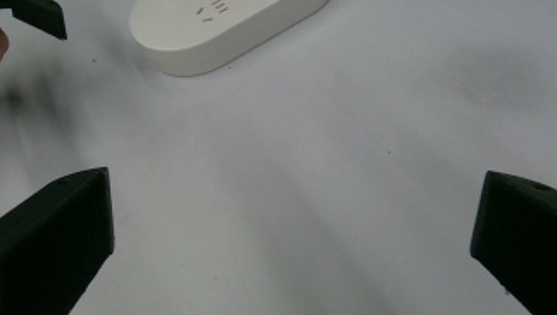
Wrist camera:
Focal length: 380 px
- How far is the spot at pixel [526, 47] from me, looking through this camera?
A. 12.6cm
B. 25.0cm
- B
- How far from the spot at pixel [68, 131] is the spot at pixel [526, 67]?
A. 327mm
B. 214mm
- A
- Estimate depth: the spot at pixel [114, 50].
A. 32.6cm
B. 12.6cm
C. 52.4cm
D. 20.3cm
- A
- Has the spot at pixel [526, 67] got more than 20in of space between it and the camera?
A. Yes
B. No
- B
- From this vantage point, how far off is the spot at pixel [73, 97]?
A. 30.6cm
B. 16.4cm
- A
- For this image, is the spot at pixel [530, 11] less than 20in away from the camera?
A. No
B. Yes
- B
